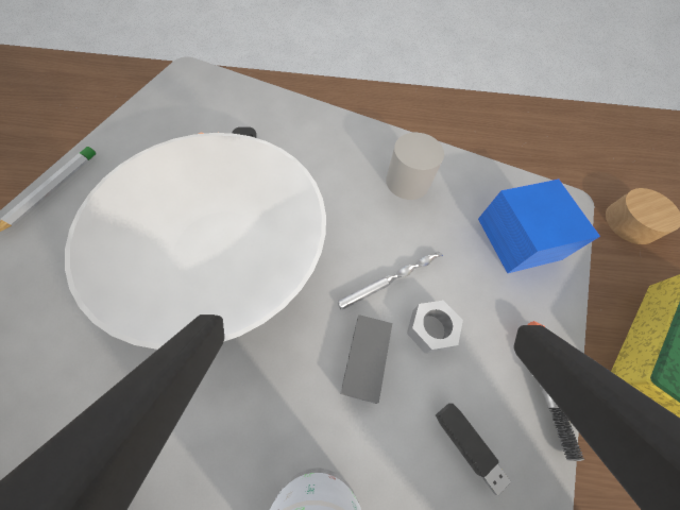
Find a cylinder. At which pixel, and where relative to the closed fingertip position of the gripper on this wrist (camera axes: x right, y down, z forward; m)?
[413, 165], offset (0.051, -0.094, 0.161)

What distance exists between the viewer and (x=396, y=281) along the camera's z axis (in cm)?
24.5

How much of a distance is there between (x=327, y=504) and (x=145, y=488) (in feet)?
0.43

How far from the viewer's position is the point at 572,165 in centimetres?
31.1

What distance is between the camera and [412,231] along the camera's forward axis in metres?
0.27

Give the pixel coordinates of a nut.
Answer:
(446, 321)

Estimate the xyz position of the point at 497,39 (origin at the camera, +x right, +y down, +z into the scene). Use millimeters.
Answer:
(774, -1055, 1508)

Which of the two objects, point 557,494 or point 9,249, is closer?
point 557,494

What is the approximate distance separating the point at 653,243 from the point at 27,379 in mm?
498

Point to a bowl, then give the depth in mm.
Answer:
[194, 238], 249 mm

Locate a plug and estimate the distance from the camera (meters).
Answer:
[473,447], 0.187 meters

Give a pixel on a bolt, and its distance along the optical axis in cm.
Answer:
(563, 430), 19.3 cm

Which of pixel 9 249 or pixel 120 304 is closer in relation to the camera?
pixel 120 304

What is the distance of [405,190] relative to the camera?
27.2 centimetres

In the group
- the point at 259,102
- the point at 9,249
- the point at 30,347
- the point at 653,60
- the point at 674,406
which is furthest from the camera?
the point at 653,60

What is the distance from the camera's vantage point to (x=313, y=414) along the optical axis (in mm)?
201

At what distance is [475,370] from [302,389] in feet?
0.40

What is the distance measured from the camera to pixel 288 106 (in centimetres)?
32.9

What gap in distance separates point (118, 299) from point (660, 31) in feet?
8.54

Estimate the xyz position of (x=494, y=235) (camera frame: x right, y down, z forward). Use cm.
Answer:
(13.0, -1.6, 25.8)

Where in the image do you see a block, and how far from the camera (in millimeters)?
(367, 359), 203 millimeters

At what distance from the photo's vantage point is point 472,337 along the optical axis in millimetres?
228

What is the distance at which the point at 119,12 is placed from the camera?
1.47 metres
